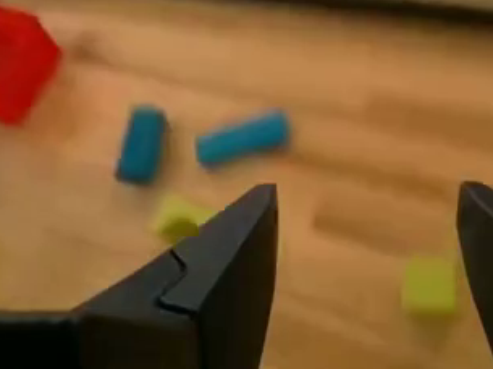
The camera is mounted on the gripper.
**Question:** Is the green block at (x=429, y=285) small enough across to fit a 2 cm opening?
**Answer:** No.

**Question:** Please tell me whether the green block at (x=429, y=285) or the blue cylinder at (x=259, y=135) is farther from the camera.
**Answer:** The blue cylinder, I'd say.

